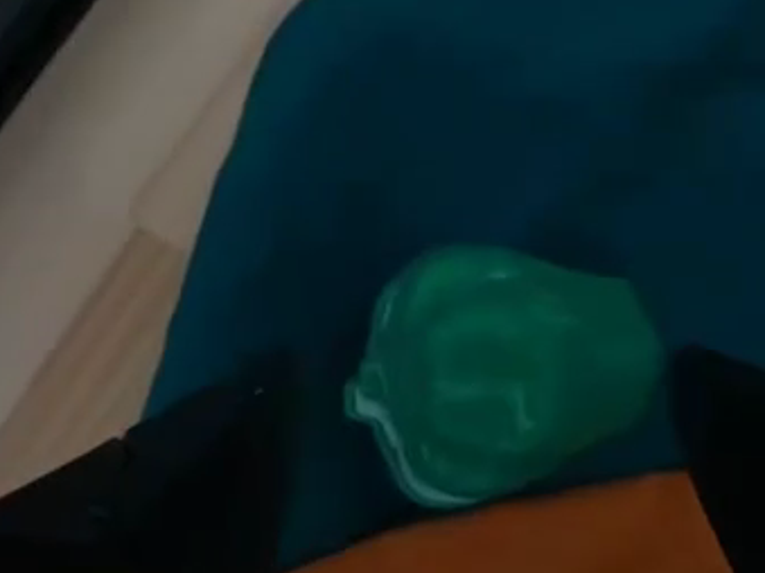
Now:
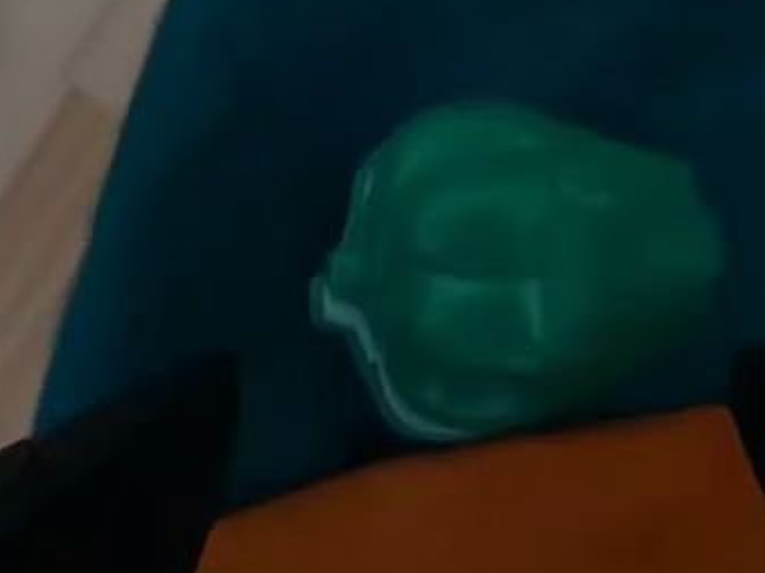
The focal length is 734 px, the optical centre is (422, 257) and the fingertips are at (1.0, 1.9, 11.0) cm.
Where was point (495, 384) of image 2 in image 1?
[487, 462]
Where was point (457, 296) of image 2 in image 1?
[458, 394]
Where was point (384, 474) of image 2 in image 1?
[399, 539]
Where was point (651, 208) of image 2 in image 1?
[602, 324]
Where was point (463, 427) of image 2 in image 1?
[464, 496]
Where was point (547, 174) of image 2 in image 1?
[523, 296]
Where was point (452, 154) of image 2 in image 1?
[451, 283]
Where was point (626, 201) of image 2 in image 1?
[585, 315]
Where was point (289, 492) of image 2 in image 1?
[325, 557]
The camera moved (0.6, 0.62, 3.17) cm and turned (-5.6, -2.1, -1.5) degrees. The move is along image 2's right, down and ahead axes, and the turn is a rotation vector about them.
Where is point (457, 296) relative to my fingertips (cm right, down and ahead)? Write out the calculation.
Same point in image 1: (458, 394)
Lens distortion: small
Without the rotation = (458, 394) rotated by (5.6, 2.1, 1.5) degrees = (482, 322)
Disparity in y = 322 - 296 = 26 px
Pixels from centre = 322 - 257 = 65 px
Depth = (focal length * move down - pixels from centre * move ahead) / disparity = (734 * 0.62 - 65 * 3.17) / 26 = (455.08 - 206.05) / 26 = 249.03 / 26 = 9.6 cm
Right of the camera = (x - centre x) * depth / focal length = (457 - 422) * 9.6 / 734 = 0.5 cm
Down from the camera = (y - centre y) * depth / focal length = (296 - 257) * 9.6 / 734 = 0.5 cm
Offset = (right, down, depth) - fingertips = (0.5, 0.5, 9.6) - (1.0, 1.9, 11.0) = (-0.5, -1.4, -1.4) cm
Between the fingers? maybe
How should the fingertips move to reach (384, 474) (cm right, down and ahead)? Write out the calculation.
Same point in image 1: (399, 539)
Lens distortion: small
Without the rotation = (399, 539) rotated by (5.6, 2.1, 1.5) degrees = (420, 459)
Disparity in x = 420 - 384 = 36 px
Pixels from centre = 420 - 422 = -2 px
Depth = (focal length * move right - pixels from centre * move ahead) / disparity = (734 * 0.6 - (-2) * 3.17) / 36 = (440.4 - (-6.34)) / 36 = 446.74 / 36 = 12.4 cm
Right of the camera = (x - centre x) * depth / focal length = (384 - 422) * 12.4 / 734 = -0.6 cm
Down from the camera = (y - centre y) * depth / focal length = (474 - 257) * 12.4 / 734 = 3.7 cm
Offset = (right, down, depth) - fingertips = (-0.6, 3.7, 12.4) - (1.0, 1.9, 11.0) = (-1.6, 1.8, 1.4) cm
Between the fingers? no
